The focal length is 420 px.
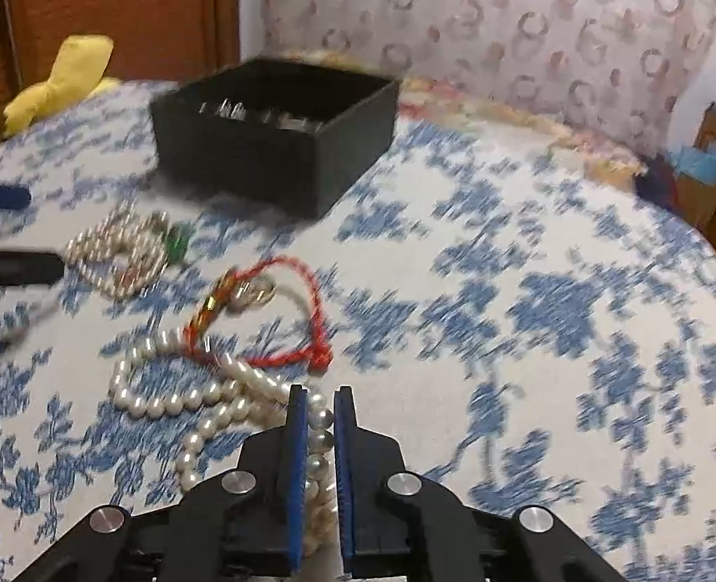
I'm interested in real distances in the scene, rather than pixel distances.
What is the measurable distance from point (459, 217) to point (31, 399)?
252mm

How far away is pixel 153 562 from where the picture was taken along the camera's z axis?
0.06m

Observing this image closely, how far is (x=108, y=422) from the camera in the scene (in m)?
0.14

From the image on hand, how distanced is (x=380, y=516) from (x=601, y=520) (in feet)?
0.38

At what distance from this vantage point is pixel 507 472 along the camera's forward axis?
142 mm

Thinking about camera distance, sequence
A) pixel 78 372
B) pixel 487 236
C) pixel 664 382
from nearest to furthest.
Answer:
pixel 78 372, pixel 664 382, pixel 487 236

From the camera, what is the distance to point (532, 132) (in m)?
1.15

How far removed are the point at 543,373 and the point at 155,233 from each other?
0.21 meters

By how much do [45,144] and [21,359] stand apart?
0.28m

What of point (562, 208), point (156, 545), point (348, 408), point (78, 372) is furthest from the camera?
point (562, 208)

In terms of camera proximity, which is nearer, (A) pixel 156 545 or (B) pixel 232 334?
(A) pixel 156 545

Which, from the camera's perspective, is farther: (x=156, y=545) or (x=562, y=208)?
(x=562, y=208)

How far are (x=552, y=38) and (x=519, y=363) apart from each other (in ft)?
6.64

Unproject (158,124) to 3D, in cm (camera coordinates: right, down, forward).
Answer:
(-12.6, -10.8, 23.6)

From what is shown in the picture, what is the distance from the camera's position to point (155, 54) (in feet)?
3.23

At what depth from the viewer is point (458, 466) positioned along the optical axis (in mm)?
142

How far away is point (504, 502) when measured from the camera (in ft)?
0.43

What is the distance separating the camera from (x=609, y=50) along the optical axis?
58.04 inches

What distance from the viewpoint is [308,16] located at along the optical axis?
1.89 m

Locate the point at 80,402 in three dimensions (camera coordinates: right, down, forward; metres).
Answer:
(-0.112, 0.046, 0.142)

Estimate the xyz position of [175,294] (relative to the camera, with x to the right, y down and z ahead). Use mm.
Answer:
(-87, 2, 189)

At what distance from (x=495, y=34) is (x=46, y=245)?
2057mm
